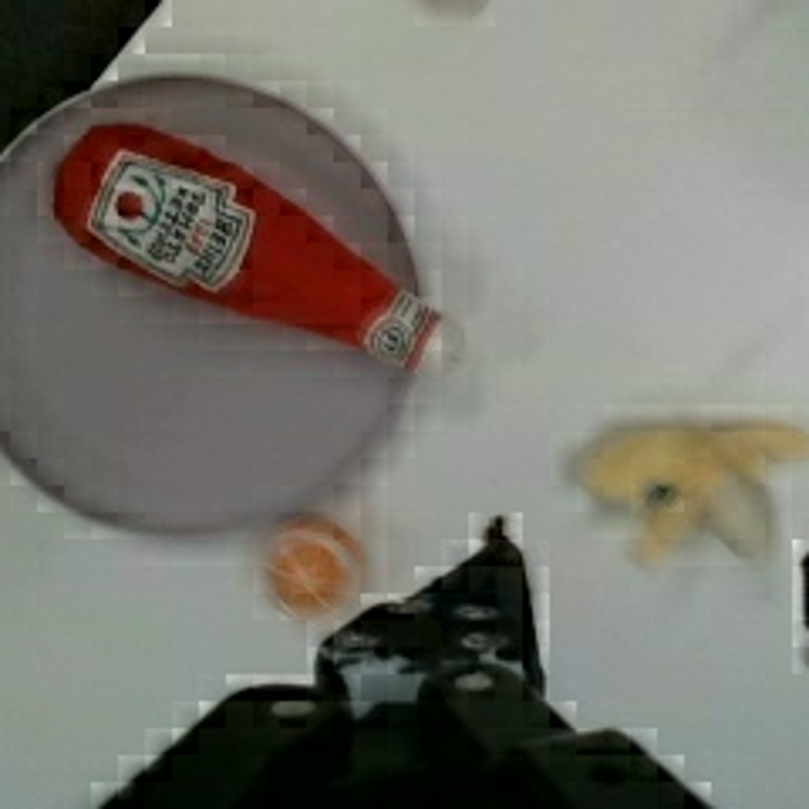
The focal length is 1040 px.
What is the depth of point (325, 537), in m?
0.563
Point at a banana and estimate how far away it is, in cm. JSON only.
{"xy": [696, 476], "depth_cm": 56.8}
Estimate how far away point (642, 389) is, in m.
0.567
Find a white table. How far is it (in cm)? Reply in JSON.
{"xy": [783, 217], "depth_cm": 56.8}
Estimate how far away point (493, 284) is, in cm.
56.7
